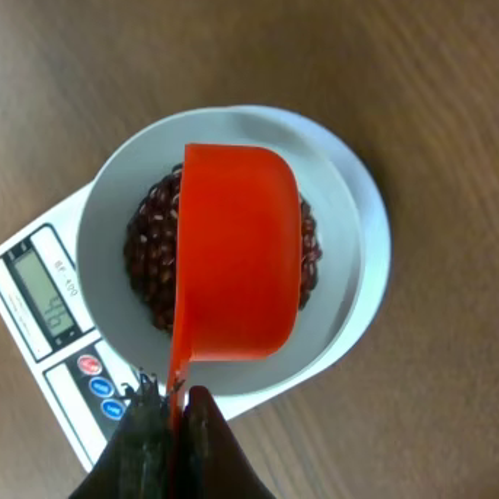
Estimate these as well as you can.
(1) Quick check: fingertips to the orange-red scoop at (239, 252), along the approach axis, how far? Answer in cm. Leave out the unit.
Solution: 1.7
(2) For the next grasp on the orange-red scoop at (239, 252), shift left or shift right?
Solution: right
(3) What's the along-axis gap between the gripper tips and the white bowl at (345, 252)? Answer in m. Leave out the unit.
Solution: 0.105
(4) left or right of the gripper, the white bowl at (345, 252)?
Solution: right
